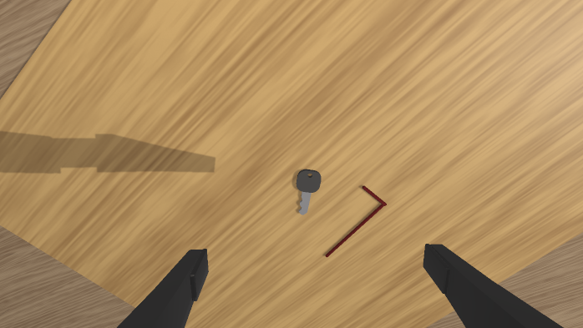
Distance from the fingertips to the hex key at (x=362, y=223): 13.3 cm.
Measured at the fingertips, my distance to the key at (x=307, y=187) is 11.0 cm.
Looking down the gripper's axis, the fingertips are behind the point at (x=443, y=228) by 11.8 cm.
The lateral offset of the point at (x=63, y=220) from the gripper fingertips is 21.2 cm left.
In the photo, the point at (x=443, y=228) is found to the right of the gripper.
